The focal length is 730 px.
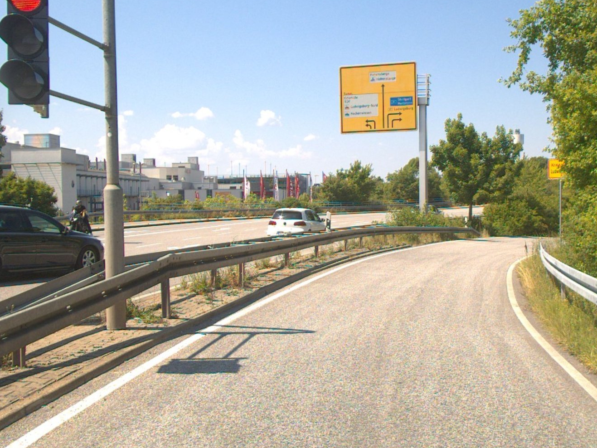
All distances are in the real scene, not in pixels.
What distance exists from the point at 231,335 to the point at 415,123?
102 ft

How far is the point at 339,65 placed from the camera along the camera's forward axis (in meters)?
39.7

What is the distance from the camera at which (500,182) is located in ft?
154

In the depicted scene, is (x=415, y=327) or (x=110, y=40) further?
(x=415, y=327)

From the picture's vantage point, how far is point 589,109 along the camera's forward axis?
11.2 metres

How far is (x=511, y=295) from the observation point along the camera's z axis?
14020 millimetres

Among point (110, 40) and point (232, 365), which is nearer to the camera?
point (232, 365)

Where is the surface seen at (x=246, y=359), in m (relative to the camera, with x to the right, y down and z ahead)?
(-0.53, 1.34, 7.62)

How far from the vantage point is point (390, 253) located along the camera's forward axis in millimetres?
26161

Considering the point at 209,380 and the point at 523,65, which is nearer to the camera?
the point at 209,380

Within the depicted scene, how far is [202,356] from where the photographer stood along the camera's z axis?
770cm

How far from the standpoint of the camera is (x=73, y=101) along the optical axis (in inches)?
301

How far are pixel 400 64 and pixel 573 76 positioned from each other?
88.3 ft

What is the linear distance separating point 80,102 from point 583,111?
26.3ft

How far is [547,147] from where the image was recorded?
15237mm

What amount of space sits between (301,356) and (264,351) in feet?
1.40

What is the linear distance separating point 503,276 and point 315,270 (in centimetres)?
484

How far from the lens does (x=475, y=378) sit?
22.9 ft

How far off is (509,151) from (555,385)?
53.3 metres

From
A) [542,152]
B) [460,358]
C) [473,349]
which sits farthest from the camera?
[542,152]

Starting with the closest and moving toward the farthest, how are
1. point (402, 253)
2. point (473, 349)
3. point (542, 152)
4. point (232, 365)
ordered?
point (232, 365) < point (473, 349) < point (542, 152) < point (402, 253)

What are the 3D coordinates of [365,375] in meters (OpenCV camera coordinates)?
(0.64, 1.38, 7.01)

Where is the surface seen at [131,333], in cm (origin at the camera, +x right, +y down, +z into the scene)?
(-193, 121, 861)
